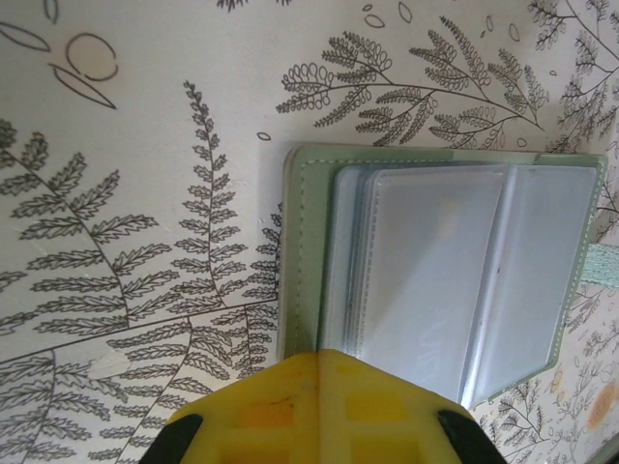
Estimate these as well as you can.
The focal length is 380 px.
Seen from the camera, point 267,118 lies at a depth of 0.08 m.
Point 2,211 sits 0.06 m from the camera.
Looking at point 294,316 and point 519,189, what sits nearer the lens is point 294,316.
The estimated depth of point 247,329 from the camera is 0.09 m.
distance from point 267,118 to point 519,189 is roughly 0.09 m
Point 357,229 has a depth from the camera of 0.09 m.
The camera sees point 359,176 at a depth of 0.09 m.
